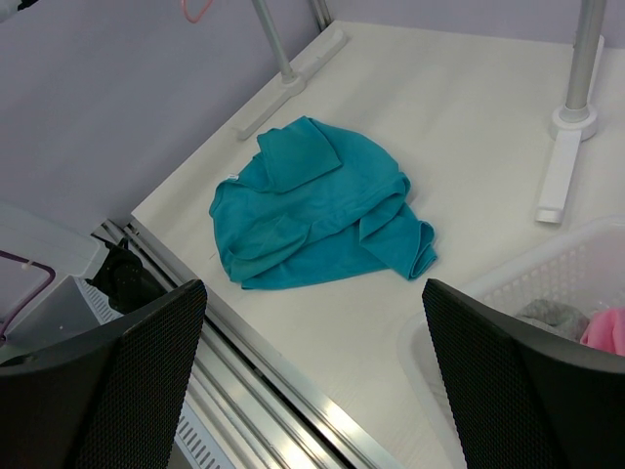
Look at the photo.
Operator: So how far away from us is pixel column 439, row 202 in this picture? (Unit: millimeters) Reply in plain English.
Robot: Measured from the camera, pixel column 439, row 202 is 561 millimeters away.
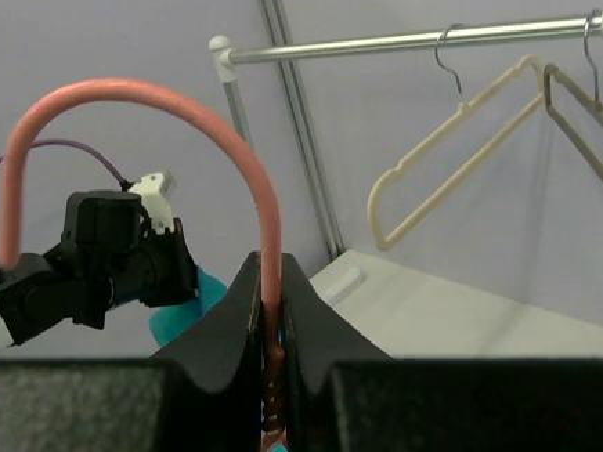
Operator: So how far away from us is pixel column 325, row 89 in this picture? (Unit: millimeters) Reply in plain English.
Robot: Measured from the camera, pixel column 325, row 89 is 1016 millimeters away.
